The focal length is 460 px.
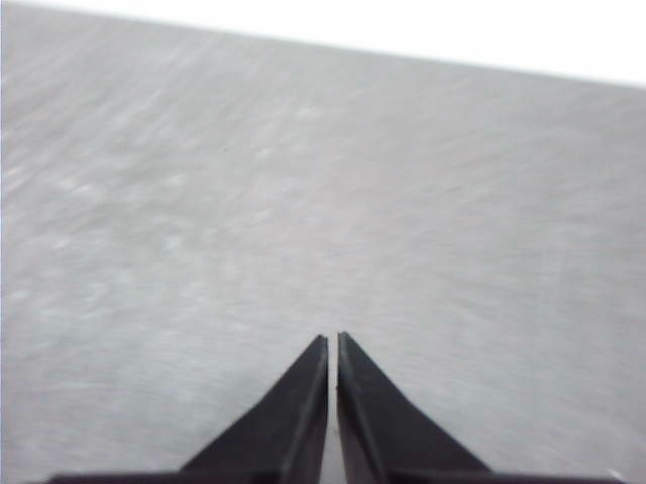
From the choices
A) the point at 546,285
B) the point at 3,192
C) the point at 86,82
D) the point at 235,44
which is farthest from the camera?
the point at 235,44

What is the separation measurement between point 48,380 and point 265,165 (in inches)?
9.80

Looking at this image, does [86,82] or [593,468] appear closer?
[593,468]

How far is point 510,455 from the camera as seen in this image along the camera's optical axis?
25.6 cm

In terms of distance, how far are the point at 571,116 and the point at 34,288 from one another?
56.1 cm

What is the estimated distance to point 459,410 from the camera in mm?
273

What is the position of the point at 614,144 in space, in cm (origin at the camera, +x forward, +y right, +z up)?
(49.7, 30.6, 10.4)

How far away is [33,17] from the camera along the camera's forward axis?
658 mm

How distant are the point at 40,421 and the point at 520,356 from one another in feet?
0.956

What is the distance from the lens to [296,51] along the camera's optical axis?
620mm

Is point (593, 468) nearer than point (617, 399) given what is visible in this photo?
Yes

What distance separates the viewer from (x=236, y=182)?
416 mm

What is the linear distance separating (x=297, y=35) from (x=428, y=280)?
46.1 cm

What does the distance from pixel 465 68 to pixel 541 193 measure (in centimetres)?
26.2

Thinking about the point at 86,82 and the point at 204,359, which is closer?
the point at 204,359

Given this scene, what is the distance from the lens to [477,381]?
0.943 ft

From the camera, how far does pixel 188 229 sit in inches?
14.55

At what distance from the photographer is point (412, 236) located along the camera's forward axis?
378 millimetres

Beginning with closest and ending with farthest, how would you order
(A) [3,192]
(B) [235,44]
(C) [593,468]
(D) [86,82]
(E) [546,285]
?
(C) [593,468] → (E) [546,285] → (A) [3,192] → (D) [86,82] → (B) [235,44]

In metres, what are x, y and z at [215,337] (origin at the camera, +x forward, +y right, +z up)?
(0.300, -0.076, -0.063)

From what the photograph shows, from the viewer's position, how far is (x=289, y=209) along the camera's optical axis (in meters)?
0.394

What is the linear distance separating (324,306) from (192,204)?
0.508ft

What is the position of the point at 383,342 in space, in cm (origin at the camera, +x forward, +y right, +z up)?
(30.4, 3.4, -6.8)
